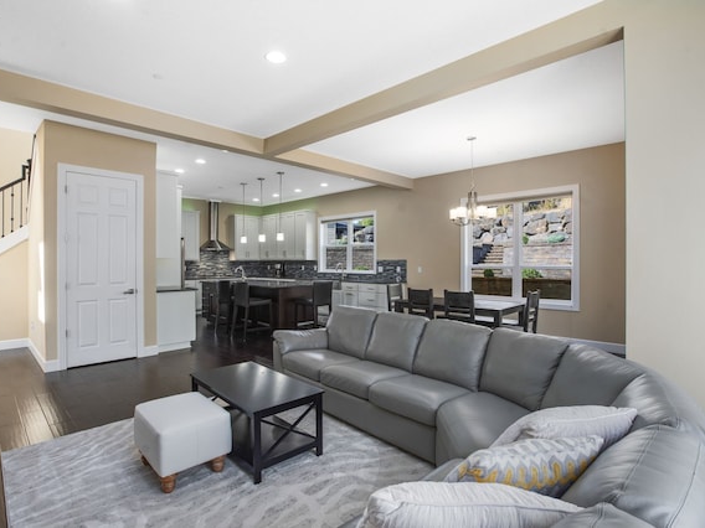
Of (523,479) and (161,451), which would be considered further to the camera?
(161,451)

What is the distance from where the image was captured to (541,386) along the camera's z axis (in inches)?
89.8

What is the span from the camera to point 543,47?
2671 millimetres

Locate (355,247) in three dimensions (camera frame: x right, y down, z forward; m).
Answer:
(0.06, -0.38, 8.59)

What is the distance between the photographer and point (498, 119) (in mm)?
4315

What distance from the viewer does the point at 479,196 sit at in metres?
6.44

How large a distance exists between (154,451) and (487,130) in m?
4.64

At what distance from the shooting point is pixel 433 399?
7.82 feet

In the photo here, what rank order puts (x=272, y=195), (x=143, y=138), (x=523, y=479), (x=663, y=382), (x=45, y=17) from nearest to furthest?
1. (x=523, y=479)
2. (x=663, y=382)
3. (x=45, y=17)
4. (x=143, y=138)
5. (x=272, y=195)

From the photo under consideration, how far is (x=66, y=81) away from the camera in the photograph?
3.29 meters

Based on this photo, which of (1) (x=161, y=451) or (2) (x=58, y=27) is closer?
(1) (x=161, y=451)

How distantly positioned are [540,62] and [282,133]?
2.93m

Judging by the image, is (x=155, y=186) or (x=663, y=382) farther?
(x=155, y=186)

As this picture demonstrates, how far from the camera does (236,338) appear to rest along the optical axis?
20.0 ft

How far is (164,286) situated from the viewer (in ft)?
18.7

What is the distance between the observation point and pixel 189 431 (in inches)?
82.6

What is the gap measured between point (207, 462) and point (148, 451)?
397 mm

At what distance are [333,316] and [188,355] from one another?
245 cm

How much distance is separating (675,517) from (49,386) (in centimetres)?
482

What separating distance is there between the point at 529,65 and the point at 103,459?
4.03 m

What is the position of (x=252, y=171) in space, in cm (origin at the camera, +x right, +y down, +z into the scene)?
(-176, -162, 656)

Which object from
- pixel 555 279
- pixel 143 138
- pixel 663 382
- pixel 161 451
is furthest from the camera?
pixel 555 279

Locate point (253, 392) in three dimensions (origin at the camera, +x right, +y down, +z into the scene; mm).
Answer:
(-654, 846, 2461)
